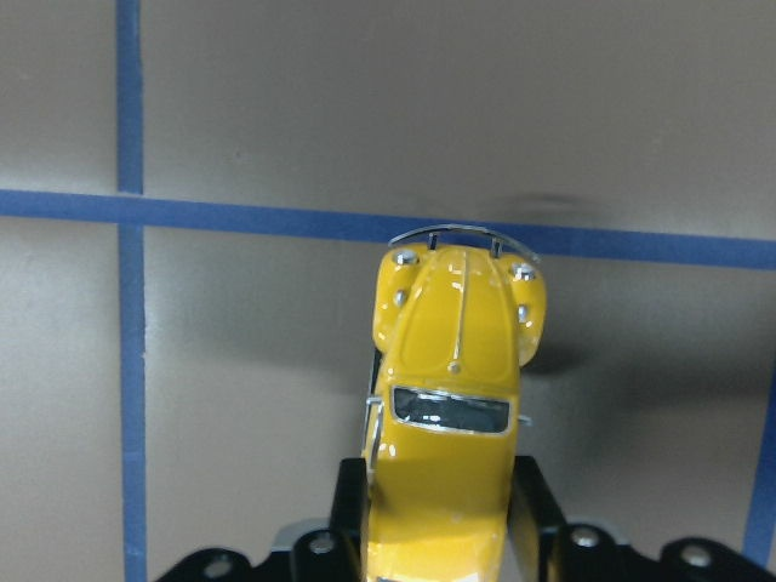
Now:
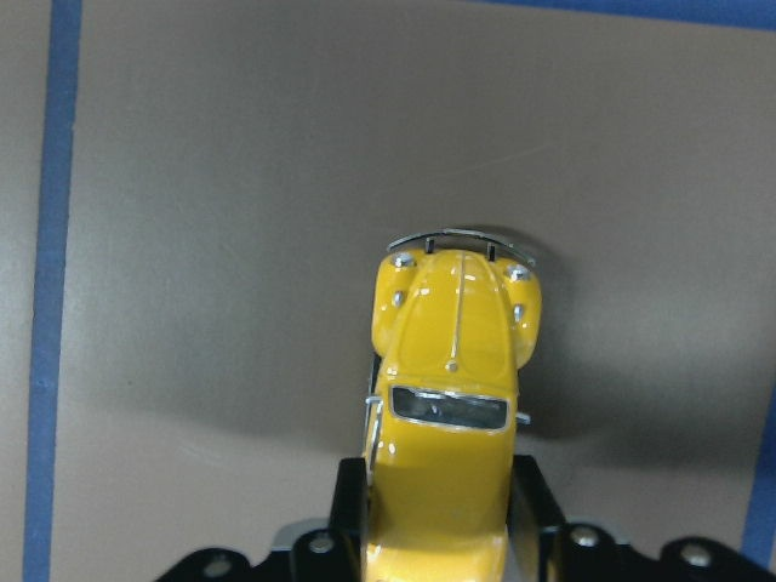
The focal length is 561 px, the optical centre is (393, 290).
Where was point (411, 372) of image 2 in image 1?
moved
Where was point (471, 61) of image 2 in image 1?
hidden
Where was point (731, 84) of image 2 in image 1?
[698, 310]
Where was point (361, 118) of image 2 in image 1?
hidden
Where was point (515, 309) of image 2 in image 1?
moved
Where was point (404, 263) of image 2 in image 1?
moved
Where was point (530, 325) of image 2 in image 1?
moved
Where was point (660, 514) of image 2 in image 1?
out of view
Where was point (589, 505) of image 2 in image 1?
out of view
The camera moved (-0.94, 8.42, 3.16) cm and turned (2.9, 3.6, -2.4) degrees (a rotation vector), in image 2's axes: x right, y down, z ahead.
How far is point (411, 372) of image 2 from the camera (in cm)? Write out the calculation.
In image 1: it moved, so can't triangulate
Depth ~ 14.4 cm
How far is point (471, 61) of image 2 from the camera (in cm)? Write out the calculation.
In image 1: hidden, so can't triangulate
Depth ~ 17.3 cm
